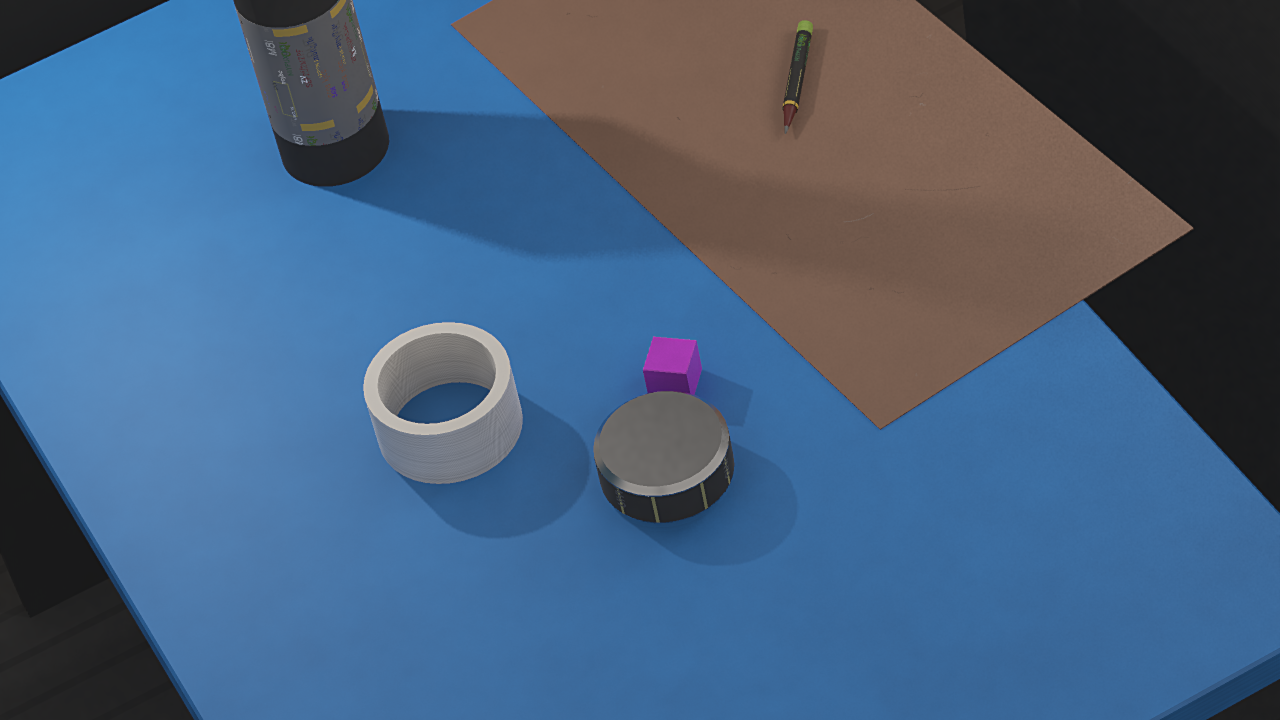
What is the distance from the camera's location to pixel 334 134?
2505 mm

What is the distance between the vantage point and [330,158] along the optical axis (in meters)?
2.520

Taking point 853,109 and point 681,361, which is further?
point 853,109

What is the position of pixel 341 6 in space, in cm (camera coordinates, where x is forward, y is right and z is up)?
(244.5, -19.6, 23.3)

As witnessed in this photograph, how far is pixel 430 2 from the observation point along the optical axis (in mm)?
2650

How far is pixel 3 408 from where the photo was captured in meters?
3.022

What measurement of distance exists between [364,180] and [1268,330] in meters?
0.752

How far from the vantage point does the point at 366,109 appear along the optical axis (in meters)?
2.512

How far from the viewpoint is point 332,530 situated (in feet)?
7.662

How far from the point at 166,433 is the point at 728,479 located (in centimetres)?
37.8

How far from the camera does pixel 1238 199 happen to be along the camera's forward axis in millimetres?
2798

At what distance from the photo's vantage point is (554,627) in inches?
88.94

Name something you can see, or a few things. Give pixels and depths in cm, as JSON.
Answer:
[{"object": "pen", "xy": [797, 72], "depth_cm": 253.3}]

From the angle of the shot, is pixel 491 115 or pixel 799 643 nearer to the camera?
pixel 799 643

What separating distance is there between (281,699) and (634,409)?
0.933 ft

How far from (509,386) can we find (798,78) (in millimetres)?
342

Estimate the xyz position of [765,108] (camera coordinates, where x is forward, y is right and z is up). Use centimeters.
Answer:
(252.9, 8.5, 17.1)

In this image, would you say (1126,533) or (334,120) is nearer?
(1126,533)
